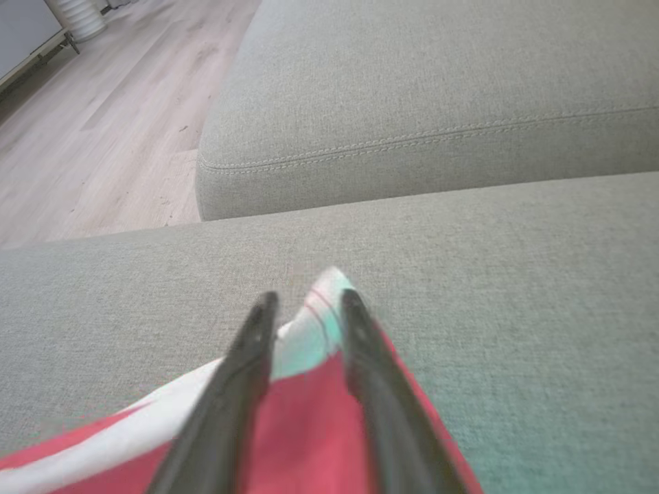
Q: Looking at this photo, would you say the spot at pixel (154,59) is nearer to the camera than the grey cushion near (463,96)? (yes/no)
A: No.
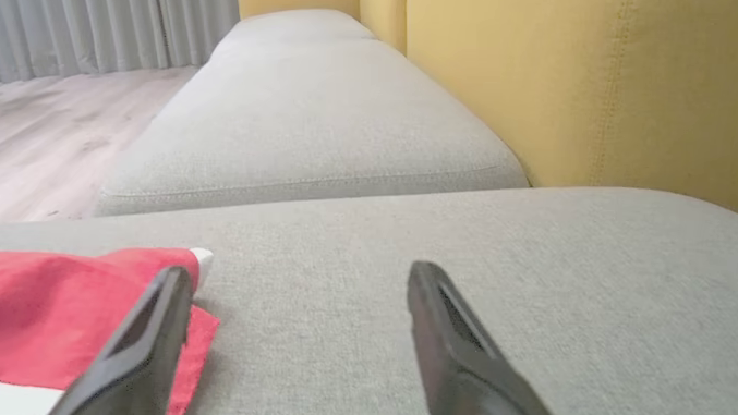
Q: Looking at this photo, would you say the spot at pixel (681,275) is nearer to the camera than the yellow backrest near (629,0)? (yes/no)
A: Yes.
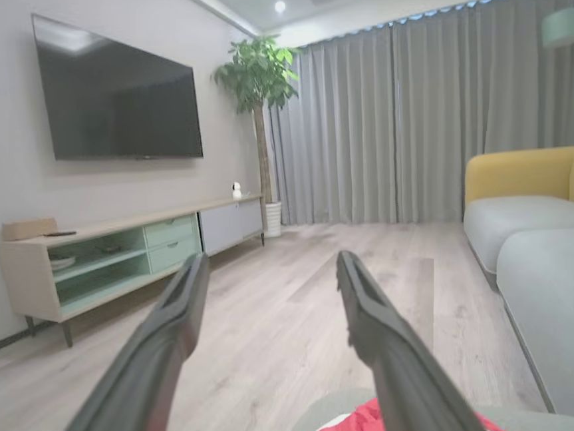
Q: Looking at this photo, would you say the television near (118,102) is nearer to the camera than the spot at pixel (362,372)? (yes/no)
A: No.
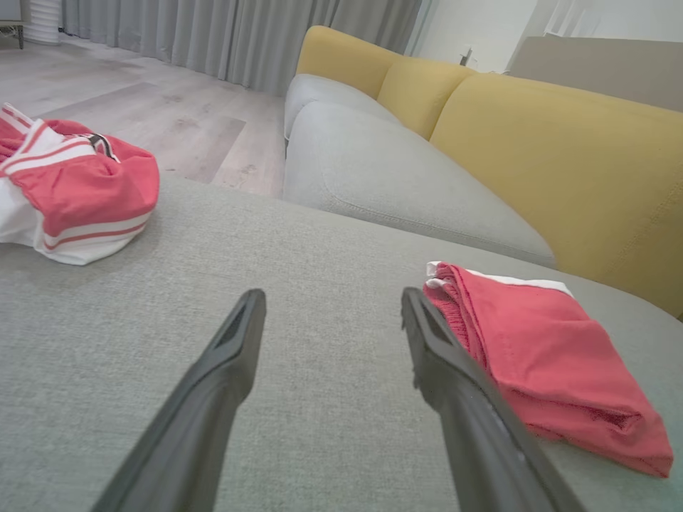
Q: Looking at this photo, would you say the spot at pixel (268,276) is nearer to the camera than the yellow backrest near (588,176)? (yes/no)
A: Yes.
